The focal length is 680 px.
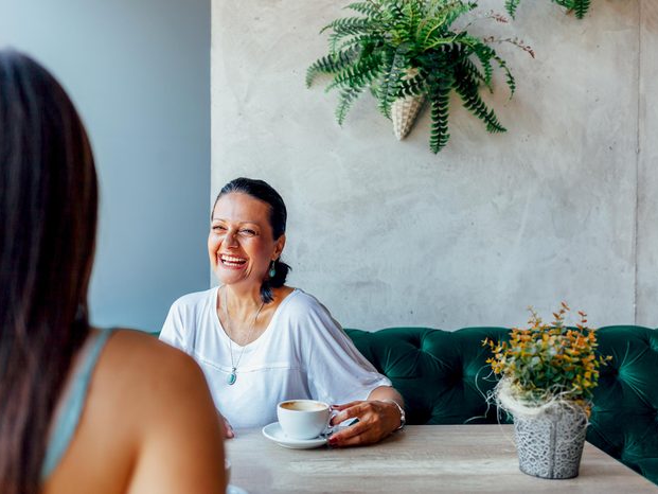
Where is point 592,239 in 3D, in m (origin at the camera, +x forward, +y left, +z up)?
(2.70, -1.03, 0.03)

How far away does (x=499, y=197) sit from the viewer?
2672 millimetres

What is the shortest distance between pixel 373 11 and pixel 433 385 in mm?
1342

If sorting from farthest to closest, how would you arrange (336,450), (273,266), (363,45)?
(363,45) → (273,266) → (336,450)

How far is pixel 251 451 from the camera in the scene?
141 cm

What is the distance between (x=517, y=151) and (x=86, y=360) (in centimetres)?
233

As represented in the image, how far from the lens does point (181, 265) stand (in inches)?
108

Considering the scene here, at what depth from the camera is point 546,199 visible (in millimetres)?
2694

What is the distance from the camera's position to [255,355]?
1859 mm

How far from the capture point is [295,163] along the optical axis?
2609mm

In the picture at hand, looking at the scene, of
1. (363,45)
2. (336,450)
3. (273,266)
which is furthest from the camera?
(363,45)

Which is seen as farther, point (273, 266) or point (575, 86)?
point (575, 86)

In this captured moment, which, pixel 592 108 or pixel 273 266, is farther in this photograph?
pixel 592 108

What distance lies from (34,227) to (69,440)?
7.3 inches

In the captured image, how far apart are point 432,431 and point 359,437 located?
231 millimetres

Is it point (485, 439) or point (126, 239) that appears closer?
point (485, 439)

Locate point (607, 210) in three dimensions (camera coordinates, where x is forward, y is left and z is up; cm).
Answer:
(271, -109, 14)

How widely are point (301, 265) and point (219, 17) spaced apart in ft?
3.25

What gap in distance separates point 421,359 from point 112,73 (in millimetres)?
1563

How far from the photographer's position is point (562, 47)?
2.68 meters

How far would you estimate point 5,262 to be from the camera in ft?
1.84

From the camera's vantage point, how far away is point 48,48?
2.46 m

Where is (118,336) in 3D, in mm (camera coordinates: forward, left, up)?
(620, 192, -82)
